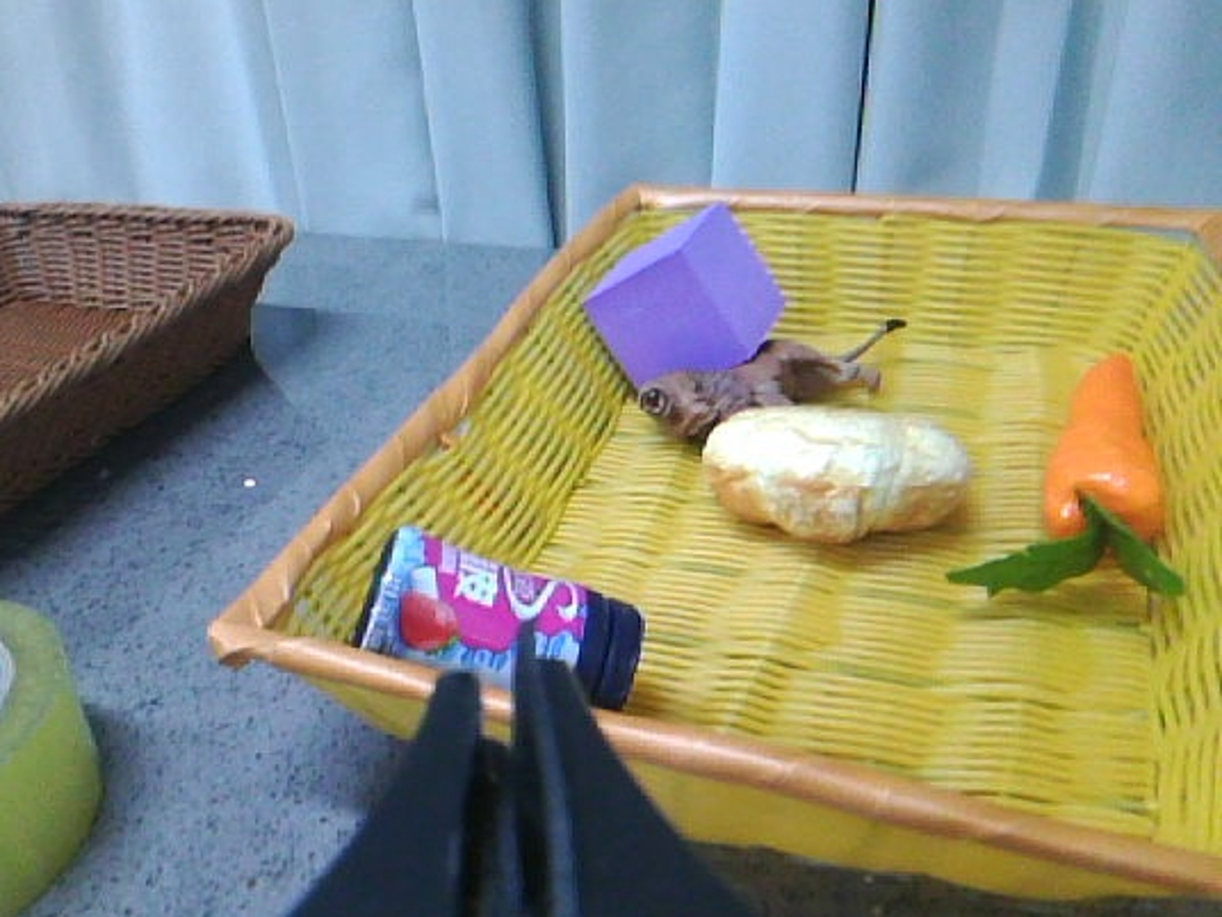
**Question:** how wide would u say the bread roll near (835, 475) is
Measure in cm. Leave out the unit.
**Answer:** 4.9

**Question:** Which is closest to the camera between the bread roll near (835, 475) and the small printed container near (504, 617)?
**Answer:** small printed container

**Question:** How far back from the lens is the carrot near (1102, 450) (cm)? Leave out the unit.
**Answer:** 40.7

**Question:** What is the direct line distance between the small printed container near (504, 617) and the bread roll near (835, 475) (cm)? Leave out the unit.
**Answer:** 14.4

